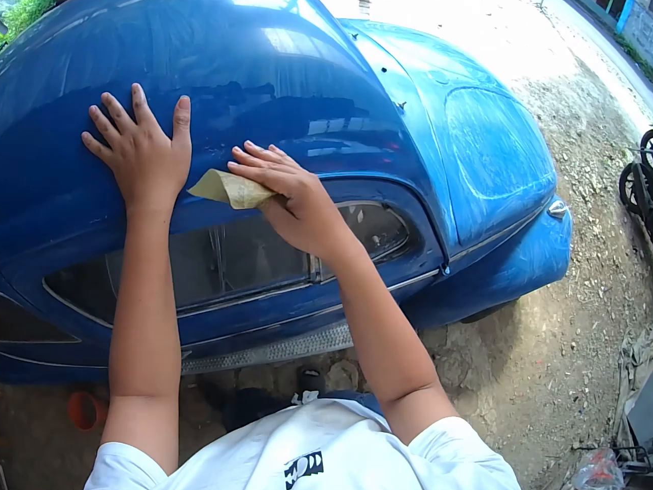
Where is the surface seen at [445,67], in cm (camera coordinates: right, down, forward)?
(48.1, -65.7, 98.2)

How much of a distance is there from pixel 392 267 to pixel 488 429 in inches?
51.49

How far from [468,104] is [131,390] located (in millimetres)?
1167

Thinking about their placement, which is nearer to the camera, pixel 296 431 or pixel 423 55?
pixel 296 431

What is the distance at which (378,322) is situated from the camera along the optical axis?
0.367 m

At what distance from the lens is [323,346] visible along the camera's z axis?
1.322m

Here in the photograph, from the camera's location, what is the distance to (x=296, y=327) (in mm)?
807

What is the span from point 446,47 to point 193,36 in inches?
47.06

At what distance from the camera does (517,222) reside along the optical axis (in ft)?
3.018

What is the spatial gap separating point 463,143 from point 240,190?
2.611 feet

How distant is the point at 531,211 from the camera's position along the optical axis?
0.937m

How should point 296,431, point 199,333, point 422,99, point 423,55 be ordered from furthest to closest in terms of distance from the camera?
point 423,55 → point 422,99 → point 199,333 → point 296,431

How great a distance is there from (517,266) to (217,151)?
3.560 ft

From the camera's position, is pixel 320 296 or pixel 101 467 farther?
pixel 320 296

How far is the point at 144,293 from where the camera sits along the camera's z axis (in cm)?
29.6

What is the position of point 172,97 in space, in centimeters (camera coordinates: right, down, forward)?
(-18.9, -19.3, 33.3)

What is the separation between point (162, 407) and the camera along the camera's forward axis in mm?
295

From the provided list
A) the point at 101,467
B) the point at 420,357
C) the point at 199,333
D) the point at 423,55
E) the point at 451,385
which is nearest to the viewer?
the point at 101,467

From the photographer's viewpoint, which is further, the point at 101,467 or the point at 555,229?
the point at 555,229

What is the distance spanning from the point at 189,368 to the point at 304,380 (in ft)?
1.784

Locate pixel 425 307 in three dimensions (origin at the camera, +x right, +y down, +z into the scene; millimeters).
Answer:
(445, 269, 1309)

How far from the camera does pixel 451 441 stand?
0.858 ft

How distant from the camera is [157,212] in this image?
0.303 metres
